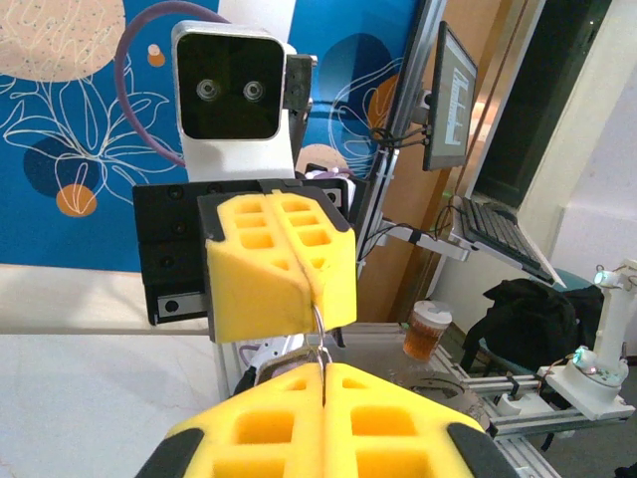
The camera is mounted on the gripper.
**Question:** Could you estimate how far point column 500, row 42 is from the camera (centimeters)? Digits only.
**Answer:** 99.5

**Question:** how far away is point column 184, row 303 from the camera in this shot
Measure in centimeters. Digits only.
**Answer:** 18.3

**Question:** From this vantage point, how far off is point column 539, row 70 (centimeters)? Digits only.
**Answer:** 233.0

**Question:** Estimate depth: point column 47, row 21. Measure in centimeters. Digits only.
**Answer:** 57.1

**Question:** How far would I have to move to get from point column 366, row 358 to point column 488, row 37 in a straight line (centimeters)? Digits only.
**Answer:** 86.8

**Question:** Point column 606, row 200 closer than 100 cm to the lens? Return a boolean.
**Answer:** False

